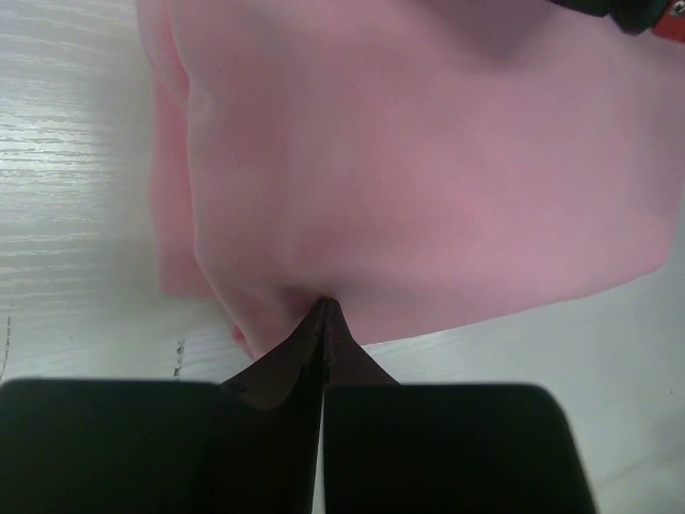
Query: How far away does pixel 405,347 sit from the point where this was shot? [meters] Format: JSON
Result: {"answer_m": 0.20}
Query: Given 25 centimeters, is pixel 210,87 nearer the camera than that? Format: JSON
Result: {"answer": true}
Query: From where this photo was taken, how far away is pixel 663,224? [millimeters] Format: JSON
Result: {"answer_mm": 199}
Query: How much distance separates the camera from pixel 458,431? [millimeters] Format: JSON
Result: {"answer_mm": 32}
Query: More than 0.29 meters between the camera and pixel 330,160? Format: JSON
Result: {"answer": false}
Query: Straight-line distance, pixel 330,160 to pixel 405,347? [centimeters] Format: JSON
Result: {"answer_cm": 10}
